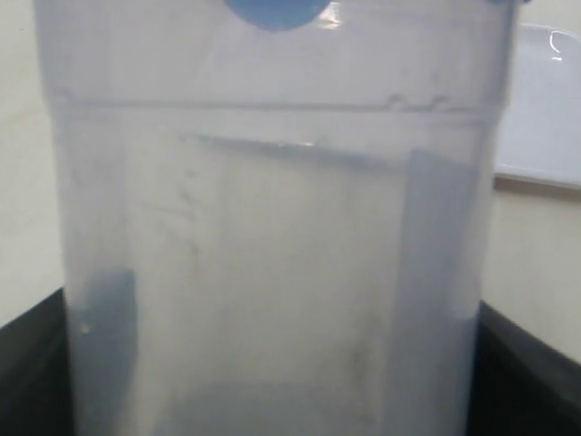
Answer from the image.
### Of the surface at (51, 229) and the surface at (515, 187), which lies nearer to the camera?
Looking at the surface at (51, 229) and the surface at (515, 187), the camera sits closer to the surface at (51, 229).

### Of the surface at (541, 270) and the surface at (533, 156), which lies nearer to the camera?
Looking at the surface at (541, 270) and the surface at (533, 156), the camera sits closer to the surface at (541, 270).

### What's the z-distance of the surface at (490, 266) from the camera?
The camera's distance to the surface at (490, 266) comes out to 229 millimeters.

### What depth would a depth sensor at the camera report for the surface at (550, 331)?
The depth at the surface at (550, 331) is 207 millimeters.

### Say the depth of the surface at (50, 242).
The surface at (50, 242) lies at roughly 228 millimeters from the camera.

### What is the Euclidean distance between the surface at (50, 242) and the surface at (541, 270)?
The surface at (50, 242) and the surface at (541, 270) sit about 210 millimeters from each other.

